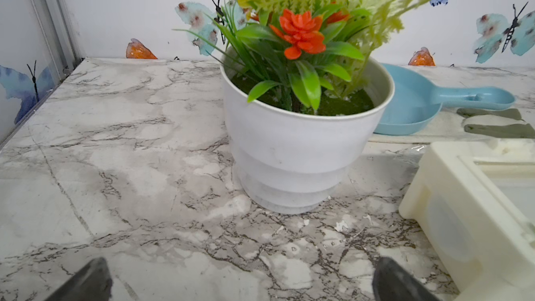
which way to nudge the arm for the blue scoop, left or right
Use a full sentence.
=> The blue scoop lies to the gripper's right.
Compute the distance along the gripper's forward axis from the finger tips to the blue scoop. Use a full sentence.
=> To be level with the blue scoop, the gripper must still advance 270 millimetres.
